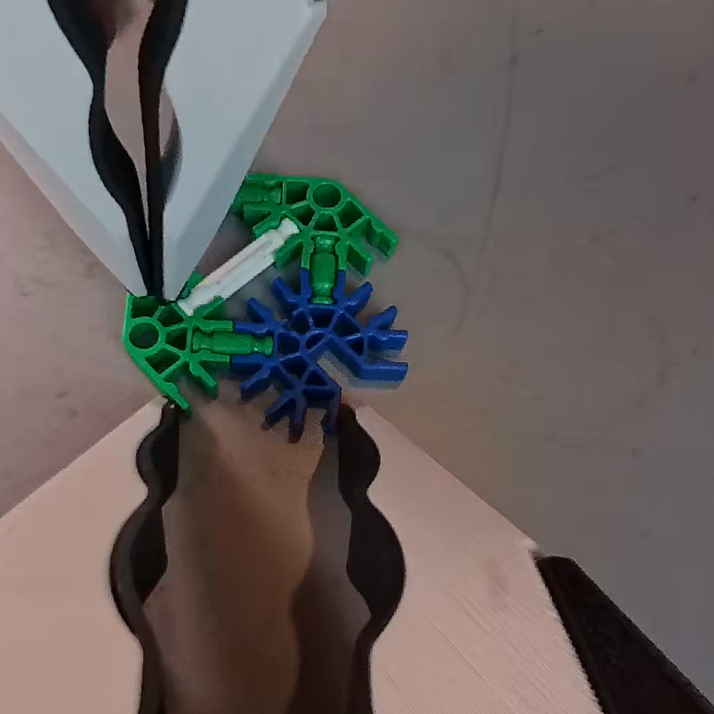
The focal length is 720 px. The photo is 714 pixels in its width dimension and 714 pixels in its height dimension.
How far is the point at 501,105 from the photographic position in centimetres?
20.0

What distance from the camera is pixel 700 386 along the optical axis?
172 mm

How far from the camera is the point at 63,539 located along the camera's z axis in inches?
3.56

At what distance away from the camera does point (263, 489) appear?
14.7 centimetres

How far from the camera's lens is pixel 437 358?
166 millimetres

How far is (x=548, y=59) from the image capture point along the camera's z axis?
8.19 inches
